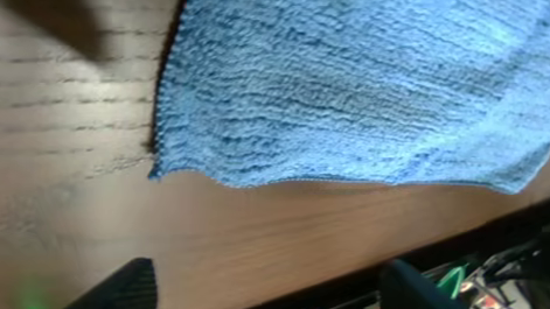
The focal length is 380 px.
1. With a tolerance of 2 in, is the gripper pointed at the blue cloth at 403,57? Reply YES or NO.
NO
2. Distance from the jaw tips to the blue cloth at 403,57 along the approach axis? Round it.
7 cm
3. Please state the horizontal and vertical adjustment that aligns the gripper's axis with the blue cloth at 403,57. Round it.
5 cm right and 4 cm up
